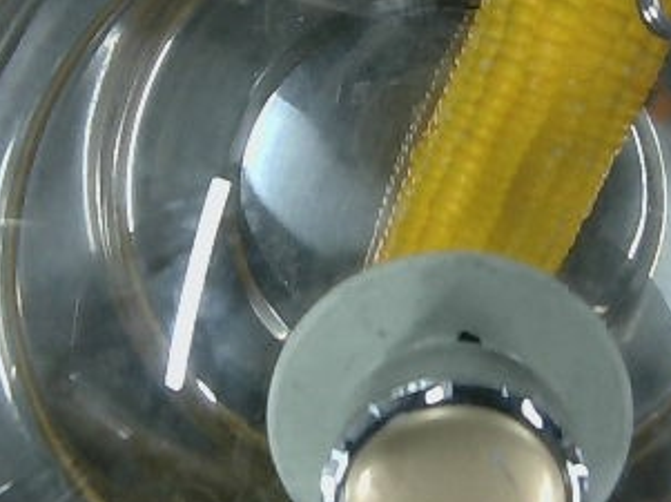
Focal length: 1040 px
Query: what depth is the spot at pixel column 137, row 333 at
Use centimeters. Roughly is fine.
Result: 30 centimeters.
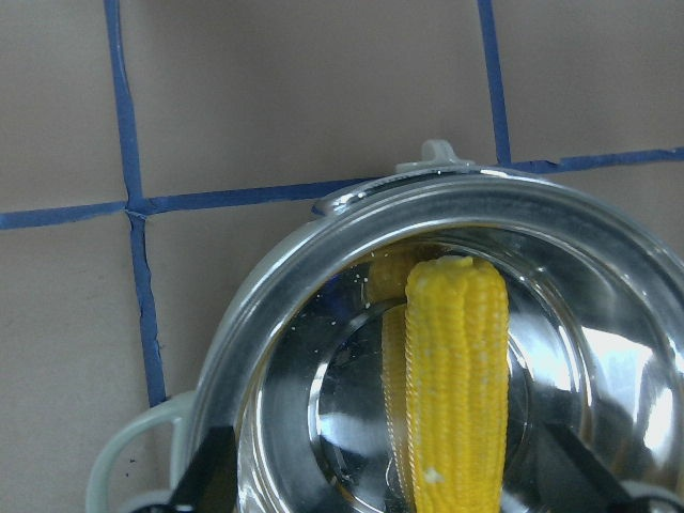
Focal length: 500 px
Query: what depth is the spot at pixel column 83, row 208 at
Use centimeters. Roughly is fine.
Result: 30 centimeters.
